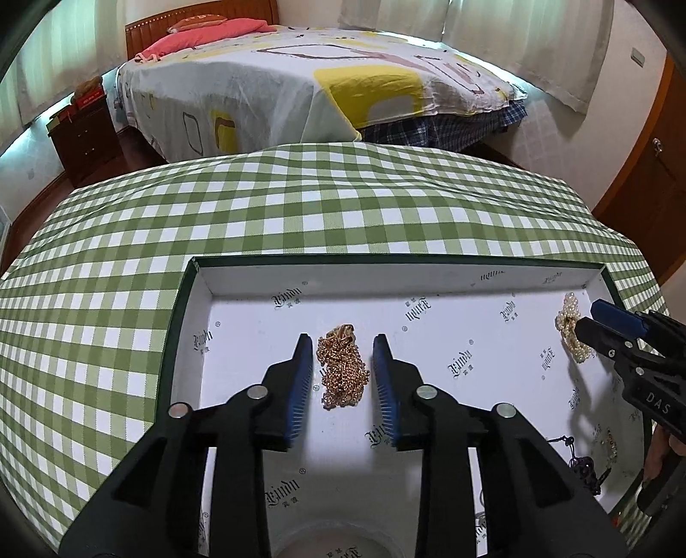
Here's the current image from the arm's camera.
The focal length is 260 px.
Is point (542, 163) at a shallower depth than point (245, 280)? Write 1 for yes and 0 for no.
0

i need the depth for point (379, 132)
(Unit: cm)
34.8cm

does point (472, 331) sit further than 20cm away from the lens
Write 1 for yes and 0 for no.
0

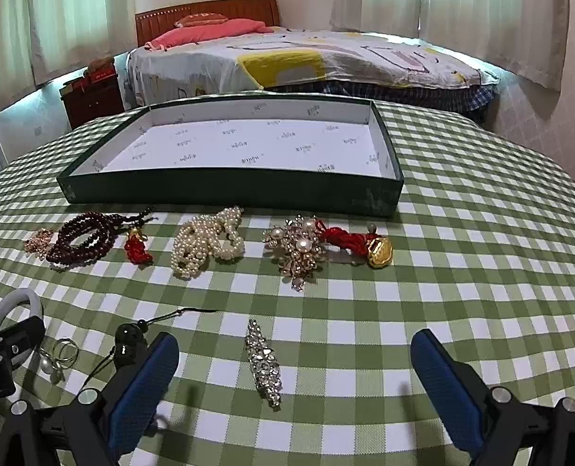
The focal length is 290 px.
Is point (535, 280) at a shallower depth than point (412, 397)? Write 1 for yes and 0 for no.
0

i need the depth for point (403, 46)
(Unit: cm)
114.4cm

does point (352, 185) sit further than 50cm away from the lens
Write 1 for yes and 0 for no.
0

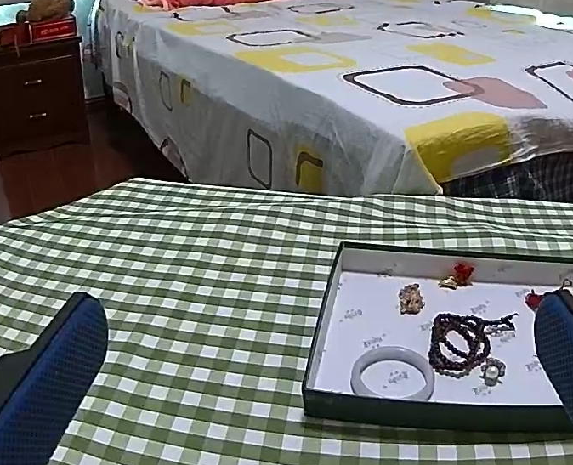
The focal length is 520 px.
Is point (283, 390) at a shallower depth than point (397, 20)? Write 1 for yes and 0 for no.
1

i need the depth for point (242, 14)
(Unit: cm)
175.2cm

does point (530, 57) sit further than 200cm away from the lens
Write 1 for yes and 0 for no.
0

